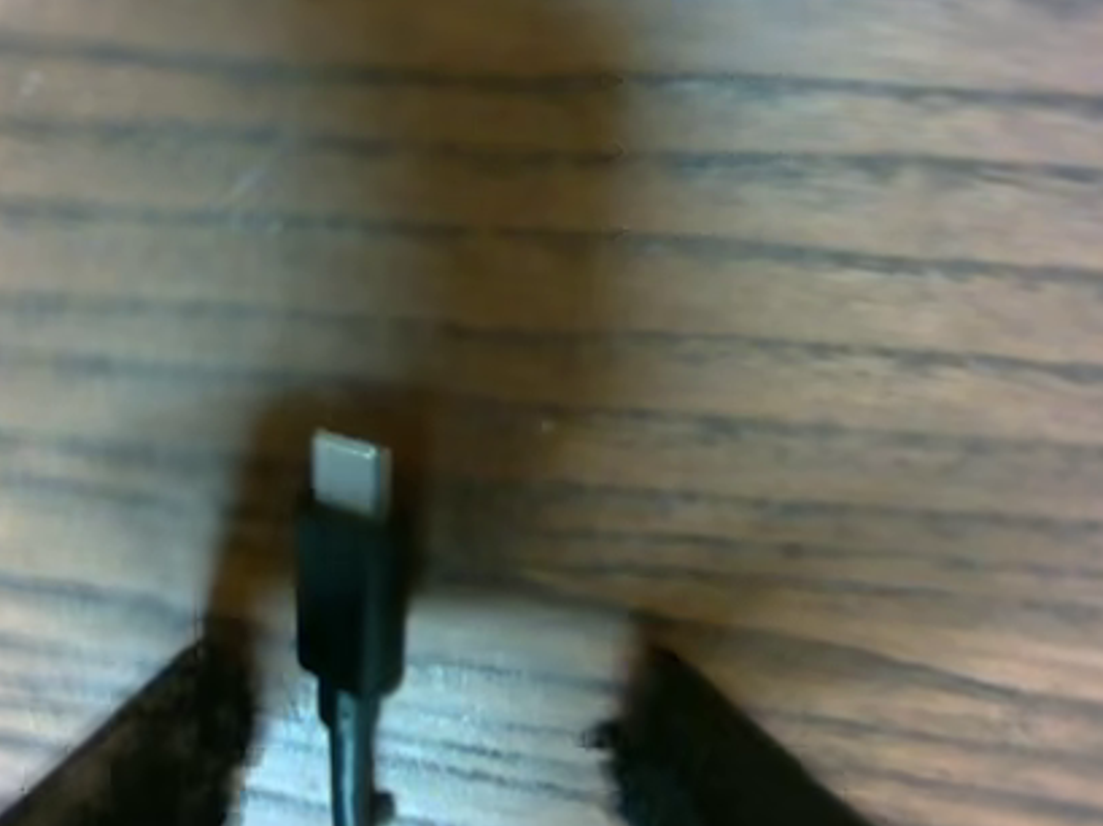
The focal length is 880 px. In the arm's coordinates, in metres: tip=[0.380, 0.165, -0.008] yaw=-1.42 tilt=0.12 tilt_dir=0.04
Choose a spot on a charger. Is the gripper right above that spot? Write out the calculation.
Charger: pixel (354, 557)
Going straight down, the gripper lands at: (446, 669)
Error right in the image: about -0.009 m
Error up in the image: about 0.016 m
Image right, in the arm's axes = (cos(yaw), sin(yaw)) = (cos(-1.42), sin(-1.42)) = (0.150, -0.989)
Image up, in the arm's axes = (-sin(yaw), cos(yaw)) = (0.989, 0.150)
Move = error right * image right + error up * image up = -0.009 * (0.150, -0.989) + 0.016 * (0.989, 0.150) = (0.014, 0.011) m
New position = tip + move = (0.380, 0.165) + (0.014, 0.011) = (0.394, 0.176) m
Length of the move = sqrt(0.014^2 + 0.011^2) = 0.018 m
Lined up (within 0.02 m)? 0.018 < 0.02, so yes
